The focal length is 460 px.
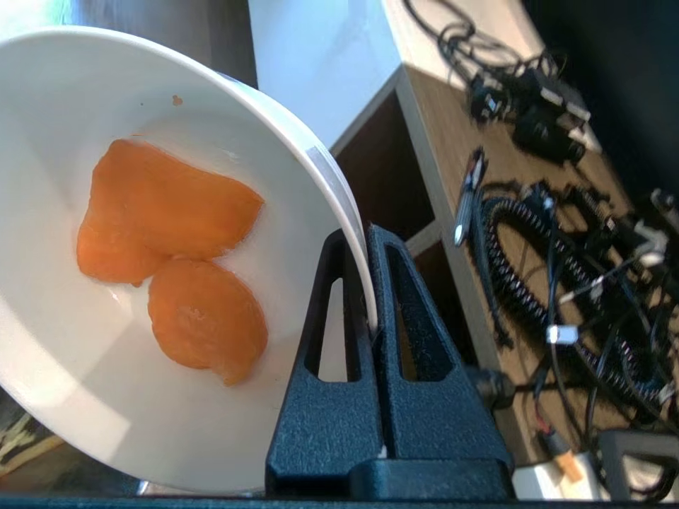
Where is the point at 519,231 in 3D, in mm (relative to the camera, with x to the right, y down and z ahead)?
(163, -21, 414)

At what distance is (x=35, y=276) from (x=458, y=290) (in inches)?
11.54

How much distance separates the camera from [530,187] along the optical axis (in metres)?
0.450

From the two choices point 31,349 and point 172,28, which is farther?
point 172,28

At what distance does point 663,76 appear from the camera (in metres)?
0.686

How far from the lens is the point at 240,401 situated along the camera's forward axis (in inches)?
5.88

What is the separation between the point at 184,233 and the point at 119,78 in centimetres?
4.8

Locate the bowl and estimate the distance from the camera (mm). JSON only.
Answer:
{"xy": [14, 213], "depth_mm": 131}

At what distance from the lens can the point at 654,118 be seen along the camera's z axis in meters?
0.685

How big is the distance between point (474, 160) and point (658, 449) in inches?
10.53

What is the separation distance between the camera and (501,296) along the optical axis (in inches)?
13.49

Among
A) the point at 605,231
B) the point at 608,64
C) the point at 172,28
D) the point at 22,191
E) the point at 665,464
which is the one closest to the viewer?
the point at 22,191

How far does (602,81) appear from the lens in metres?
0.765

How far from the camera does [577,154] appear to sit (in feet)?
1.769

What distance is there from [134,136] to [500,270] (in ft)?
0.923

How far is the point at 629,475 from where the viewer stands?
1.021 ft

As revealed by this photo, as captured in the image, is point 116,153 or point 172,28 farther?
point 172,28

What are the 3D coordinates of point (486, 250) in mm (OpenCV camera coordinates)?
(112, -3, 349)
